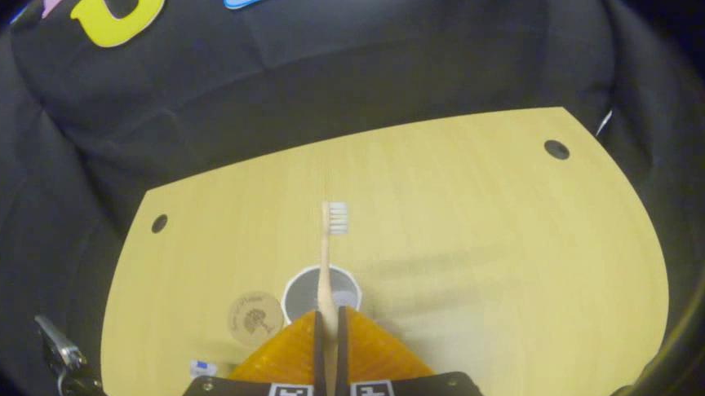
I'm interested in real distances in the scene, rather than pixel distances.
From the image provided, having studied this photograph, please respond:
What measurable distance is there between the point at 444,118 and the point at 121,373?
35.15 inches

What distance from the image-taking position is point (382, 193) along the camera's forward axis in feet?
1.419

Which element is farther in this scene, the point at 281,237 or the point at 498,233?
the point at 281,237

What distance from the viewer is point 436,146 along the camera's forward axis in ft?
1.579

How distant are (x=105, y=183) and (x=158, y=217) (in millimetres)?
582

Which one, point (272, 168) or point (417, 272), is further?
point (272, 168)

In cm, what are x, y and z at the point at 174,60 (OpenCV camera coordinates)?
(-37.9, -37.2, 43.1)

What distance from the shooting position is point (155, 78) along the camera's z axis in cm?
45.8

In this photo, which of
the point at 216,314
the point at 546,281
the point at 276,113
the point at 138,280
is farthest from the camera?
the point at 276,113

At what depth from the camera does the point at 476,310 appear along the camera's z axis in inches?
10.68

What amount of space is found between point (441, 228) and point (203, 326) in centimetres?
38.6

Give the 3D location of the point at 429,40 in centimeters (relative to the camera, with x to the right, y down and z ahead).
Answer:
(15.6, -34.5, 41.9)

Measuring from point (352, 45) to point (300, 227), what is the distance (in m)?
0.393

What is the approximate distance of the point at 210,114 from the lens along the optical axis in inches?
22.01

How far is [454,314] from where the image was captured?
0.899ft

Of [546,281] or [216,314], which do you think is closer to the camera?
[546,281]

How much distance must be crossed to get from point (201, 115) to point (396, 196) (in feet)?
1.676

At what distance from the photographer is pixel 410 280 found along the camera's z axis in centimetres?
32.1

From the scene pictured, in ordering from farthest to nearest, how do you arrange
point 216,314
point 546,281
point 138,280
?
point 138,280, point 216,314, point 546,281

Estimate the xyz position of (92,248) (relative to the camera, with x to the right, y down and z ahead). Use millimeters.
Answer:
(-1012, 190, 658)

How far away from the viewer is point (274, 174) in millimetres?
519

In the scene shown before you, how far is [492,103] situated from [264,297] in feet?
2.079

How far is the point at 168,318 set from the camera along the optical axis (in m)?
0.328
